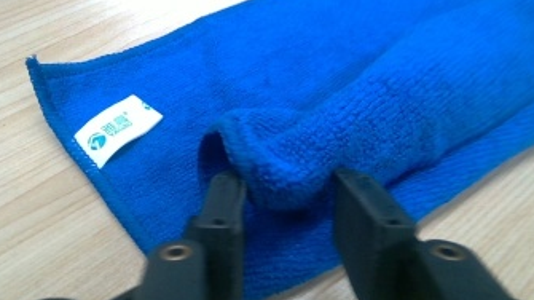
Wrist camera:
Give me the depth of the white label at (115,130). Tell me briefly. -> Estimated at 15.2 cm.
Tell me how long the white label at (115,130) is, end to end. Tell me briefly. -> 3.5 cm or so.
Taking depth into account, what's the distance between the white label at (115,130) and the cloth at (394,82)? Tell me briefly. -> Best guess: 11.5 cm.
